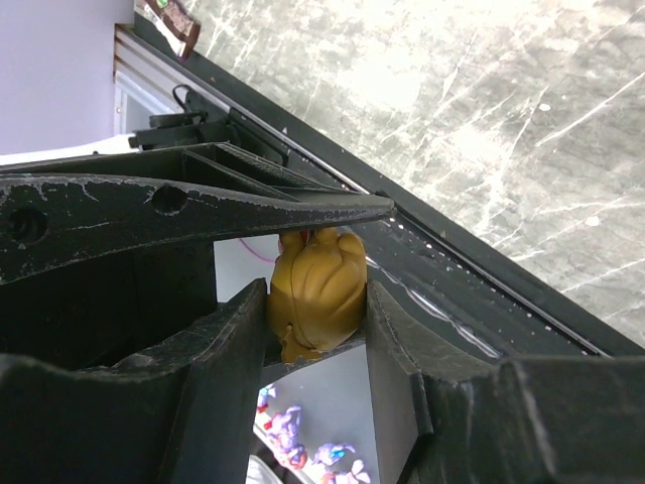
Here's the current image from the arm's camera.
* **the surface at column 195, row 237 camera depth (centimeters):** 11.6
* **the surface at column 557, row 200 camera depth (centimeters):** 35.2
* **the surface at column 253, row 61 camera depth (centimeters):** 50.1
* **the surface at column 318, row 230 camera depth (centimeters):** 14.5
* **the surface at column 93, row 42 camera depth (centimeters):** 62.2
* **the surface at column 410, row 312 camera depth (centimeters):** 47.8
